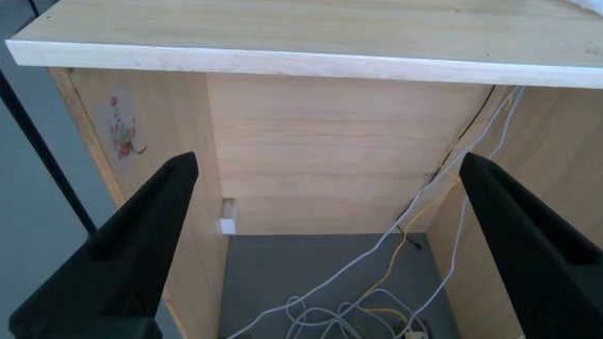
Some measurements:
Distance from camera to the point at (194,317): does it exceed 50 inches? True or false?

false

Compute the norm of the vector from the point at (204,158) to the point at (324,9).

22.8 inches

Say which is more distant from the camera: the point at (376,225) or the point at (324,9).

the point at (376,225)

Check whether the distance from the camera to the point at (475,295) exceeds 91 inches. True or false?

false

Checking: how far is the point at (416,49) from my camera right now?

9.9 inches

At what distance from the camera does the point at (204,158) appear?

31.8 inches

